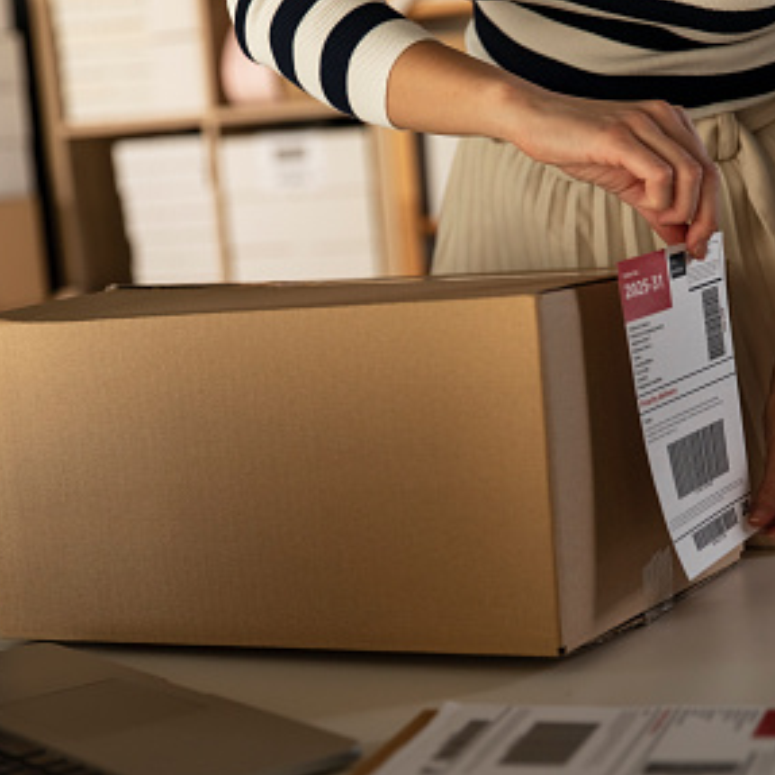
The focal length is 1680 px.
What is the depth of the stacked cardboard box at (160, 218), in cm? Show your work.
Endpoints: (157, 137), (176, 284)
Physical size ≈ 29.6 cm
Apparent size = sqrt((176 - 157)^2 + (284 - 137)^2) = 148 px
Distance = focal length * physical size / apparent size = 1680 * 29.6 / 148 = 336.0 cm
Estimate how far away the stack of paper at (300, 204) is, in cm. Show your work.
Endpoints: (225, 201), (377, 201)
Physical size ≈ 29.2 cm
Apparent size = 377 - 225 = 152 px
Distance = focal length * physical size / apparent size = 1680 * 29.2 / 152 = 322.7 cm
